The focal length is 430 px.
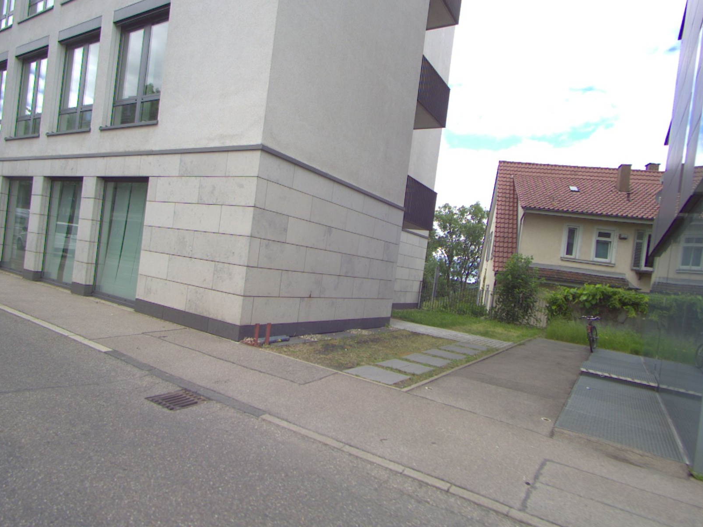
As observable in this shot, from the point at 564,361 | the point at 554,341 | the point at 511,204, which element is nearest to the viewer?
the point at 564,361

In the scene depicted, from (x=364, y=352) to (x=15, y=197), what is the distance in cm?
1245

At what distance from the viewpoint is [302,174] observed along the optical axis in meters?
8.43

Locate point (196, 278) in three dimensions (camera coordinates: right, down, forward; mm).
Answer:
(-2934, 279, 8098)

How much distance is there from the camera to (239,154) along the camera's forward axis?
7721mm

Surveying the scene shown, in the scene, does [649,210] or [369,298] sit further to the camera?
[649,210]

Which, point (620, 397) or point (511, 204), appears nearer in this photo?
point (620, 397)

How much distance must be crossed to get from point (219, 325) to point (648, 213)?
68.4ft

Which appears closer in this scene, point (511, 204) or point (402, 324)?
point (402, 324)

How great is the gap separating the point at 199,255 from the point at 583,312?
14.8m

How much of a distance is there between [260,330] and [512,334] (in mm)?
9720

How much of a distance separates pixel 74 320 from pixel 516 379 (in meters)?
7.63

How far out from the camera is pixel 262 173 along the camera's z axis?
7.50 metres

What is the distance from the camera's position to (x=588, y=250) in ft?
69.5

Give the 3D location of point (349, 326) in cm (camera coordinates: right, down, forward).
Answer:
(-5, 147, 1053)

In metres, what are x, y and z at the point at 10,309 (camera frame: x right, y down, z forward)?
(-6.20, 0.81, 7.67)

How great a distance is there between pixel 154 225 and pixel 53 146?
513 centimetres

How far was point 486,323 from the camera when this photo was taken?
654 inches

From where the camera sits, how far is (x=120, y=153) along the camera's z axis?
9.63 meters

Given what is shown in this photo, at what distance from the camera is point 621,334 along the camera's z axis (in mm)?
14596

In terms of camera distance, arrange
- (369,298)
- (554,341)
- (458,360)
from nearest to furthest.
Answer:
(458,360) < (369,298) < (554,341)

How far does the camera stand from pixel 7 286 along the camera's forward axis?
10.2 metres

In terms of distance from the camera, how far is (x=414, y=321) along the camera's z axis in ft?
46.6
